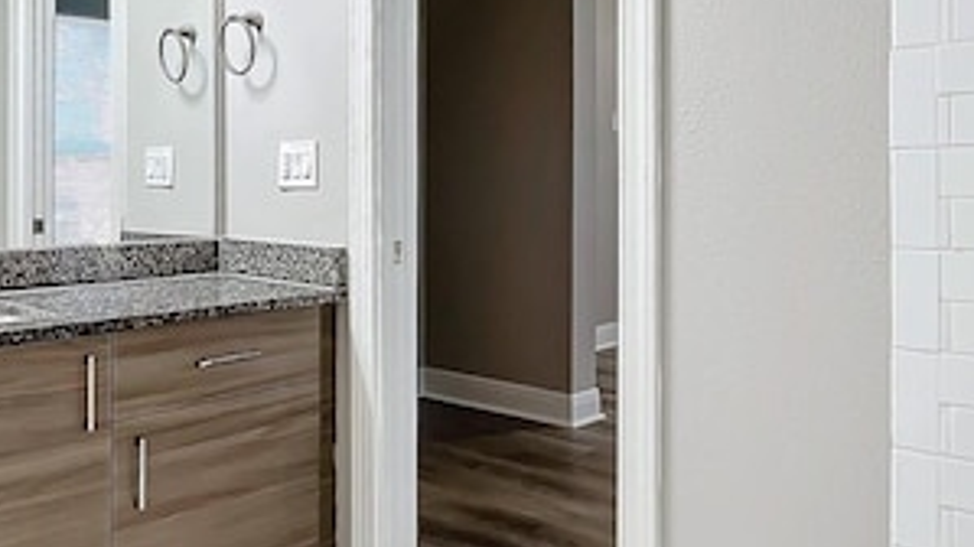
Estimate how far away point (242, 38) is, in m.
2.664
